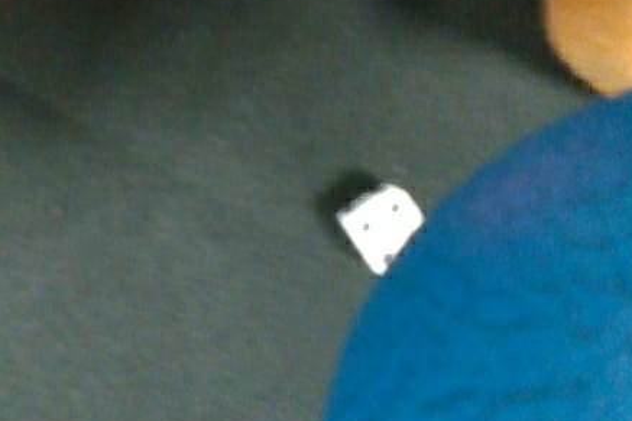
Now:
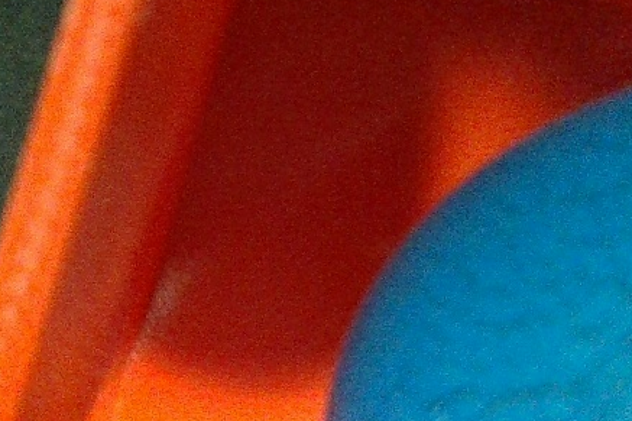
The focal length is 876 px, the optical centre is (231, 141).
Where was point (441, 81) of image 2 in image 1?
out of view
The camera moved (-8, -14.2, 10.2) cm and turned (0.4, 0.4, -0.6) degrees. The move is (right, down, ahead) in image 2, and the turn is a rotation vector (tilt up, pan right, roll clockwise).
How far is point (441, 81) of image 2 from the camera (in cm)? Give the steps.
Match in image 1: out of view, so can't triangulate
Depth ≈ 12.0 cm
